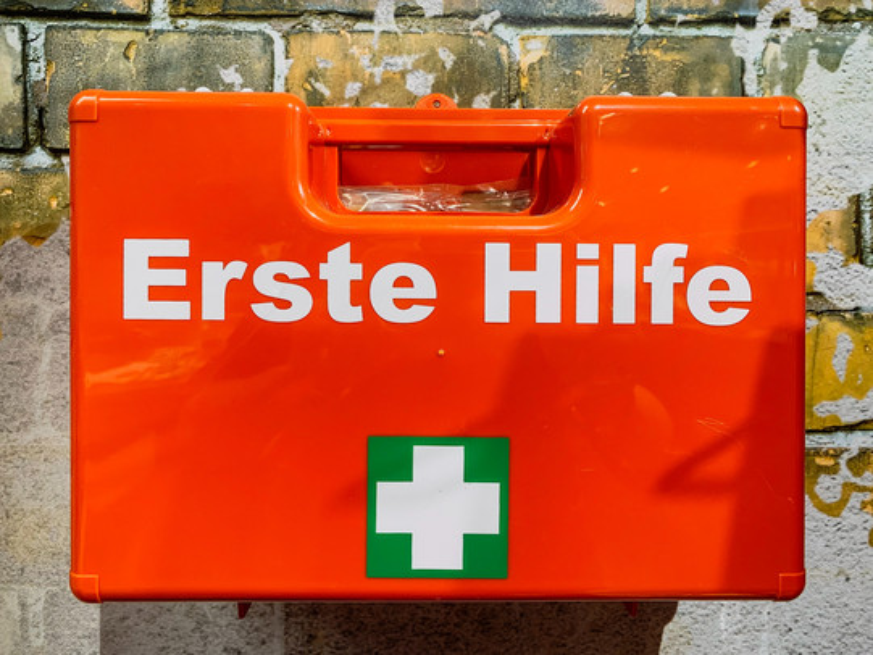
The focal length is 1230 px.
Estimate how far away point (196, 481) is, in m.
0.542
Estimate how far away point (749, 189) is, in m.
0.542
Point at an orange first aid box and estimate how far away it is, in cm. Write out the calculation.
Pixel: (438, 350)
Edges: (76, 350), (799, 350)
Apparent size = 799 - 76 = 723 px
Actual size ~ 31.9 cm
Distance from the camera = focal length * actual size / apparent size = 1230 * 31.9 / 723 = 54.3 cm
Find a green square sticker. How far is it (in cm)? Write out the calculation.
Pixel: (438, 507)
Edges: (367, 547), (509, 467)
Apparent size = sqrt((509 - 367)**2 + (547 - 467)**2) = 163 px
Actual size ~ 7.2 cm
Distance from the camera = focal length * actual size / apparent size = 1230 * 7.2 / 163 = 54.3 cm
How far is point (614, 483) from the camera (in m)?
0.546
